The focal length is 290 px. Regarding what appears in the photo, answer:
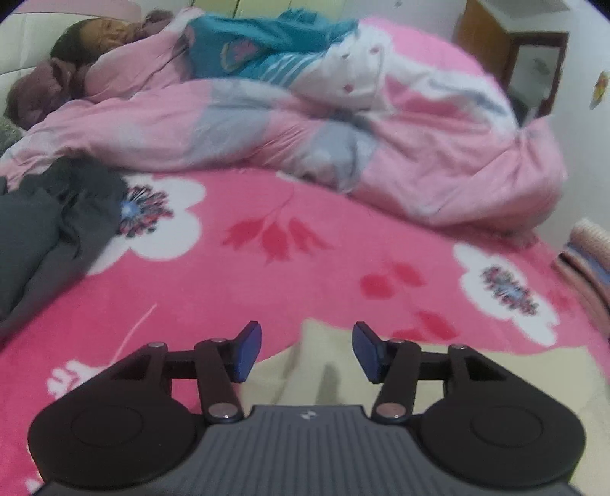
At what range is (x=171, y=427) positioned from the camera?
0.166 feet

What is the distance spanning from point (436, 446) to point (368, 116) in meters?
0.647

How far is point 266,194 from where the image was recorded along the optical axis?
1.448 feet

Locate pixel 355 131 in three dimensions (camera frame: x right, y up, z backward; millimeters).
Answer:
(103, 279, -557)

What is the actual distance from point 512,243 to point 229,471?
76.3cm

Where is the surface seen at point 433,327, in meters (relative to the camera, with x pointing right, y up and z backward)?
(0.139, -0.071, -0.287)

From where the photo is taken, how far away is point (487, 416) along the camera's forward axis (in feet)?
0.166

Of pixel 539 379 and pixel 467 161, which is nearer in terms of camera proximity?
pixel 539 379

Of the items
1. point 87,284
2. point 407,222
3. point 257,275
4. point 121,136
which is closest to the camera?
point 87,284

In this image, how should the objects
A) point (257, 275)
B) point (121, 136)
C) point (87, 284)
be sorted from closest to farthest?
point (87, 284), point (257, 275), point (121, 136)

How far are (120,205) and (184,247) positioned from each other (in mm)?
113

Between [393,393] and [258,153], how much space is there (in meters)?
0.524

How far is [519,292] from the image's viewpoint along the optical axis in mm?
406

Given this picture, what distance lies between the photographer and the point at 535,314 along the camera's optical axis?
36.0 cm

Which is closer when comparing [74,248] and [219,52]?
[74,248]

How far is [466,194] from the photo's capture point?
464 millimetres

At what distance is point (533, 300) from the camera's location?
39.6 centimetres

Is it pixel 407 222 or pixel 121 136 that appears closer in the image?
pixel 121 136

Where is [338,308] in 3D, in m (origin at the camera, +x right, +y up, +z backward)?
(0.031, -0.045, -0.276)

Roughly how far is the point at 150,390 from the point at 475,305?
0.392m

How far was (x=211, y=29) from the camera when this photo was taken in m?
0.448

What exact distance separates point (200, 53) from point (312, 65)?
0.267 metres

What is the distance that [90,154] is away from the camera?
1.033 ft
